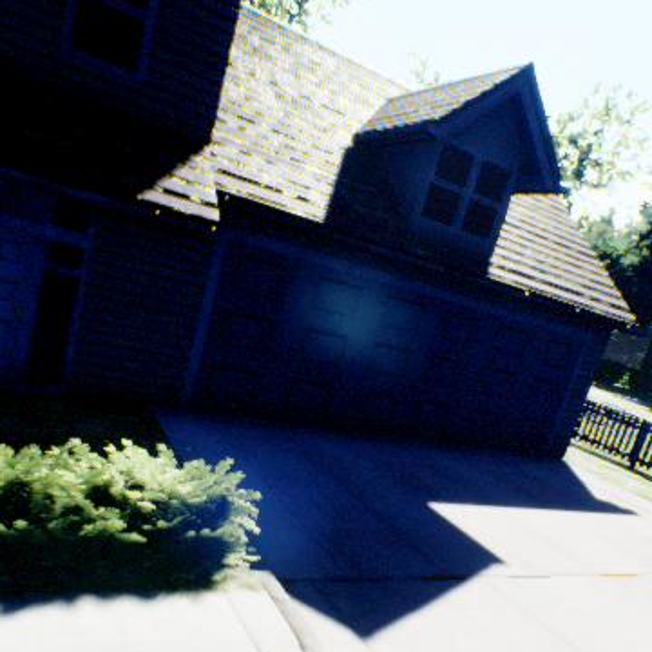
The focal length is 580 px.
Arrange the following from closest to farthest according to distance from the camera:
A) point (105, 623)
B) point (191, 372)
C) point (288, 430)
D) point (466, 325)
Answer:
1. point (105, 623)
2. point (191, 372)
3. point (288, 430)
4. point (466, 325)

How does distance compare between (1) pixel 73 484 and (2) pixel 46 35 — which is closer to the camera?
(1) pixel 73 484

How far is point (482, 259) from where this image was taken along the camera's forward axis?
463 inches

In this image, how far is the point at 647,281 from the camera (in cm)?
6311

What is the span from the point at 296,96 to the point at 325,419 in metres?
6.38

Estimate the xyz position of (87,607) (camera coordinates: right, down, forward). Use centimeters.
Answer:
(-161, 190, 363)

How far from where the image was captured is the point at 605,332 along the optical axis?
13.7m

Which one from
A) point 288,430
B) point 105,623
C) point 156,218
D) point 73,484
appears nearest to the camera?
point 105,623

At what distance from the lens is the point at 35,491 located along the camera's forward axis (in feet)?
13.2

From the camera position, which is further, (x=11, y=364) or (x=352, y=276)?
(x=352, y=276)

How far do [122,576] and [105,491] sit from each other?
0.66 m

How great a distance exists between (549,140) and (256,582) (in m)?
9.76

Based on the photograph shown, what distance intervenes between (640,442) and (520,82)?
9.94 m

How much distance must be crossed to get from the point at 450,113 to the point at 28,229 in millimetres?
6781

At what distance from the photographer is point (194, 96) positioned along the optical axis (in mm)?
8593

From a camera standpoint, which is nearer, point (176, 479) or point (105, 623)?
point (105, 623)

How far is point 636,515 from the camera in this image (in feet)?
34.4

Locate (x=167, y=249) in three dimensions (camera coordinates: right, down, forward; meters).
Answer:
(-2.38, -1.09, 8.76)

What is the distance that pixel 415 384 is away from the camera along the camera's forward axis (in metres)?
11.5

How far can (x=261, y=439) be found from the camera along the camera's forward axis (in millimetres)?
8882

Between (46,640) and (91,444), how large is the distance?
12.4ft

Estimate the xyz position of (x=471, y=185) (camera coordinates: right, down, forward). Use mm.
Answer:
(2686, -2522, 11373)

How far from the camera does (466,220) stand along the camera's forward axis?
1164 centimetres
